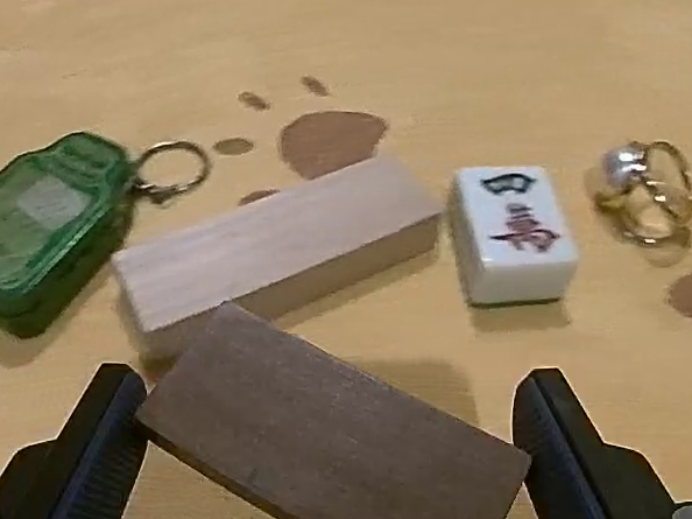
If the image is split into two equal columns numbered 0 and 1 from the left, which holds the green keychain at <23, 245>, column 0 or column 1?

Column 0.

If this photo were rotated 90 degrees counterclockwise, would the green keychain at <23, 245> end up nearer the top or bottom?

Bottom.

